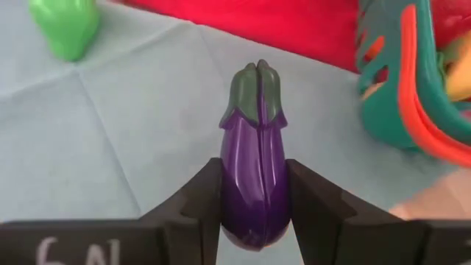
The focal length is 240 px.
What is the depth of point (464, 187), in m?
0.217
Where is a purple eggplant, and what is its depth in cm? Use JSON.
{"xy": [257, 166], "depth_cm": 9.1}
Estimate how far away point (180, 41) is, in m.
0.230
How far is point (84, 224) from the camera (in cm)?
3.5
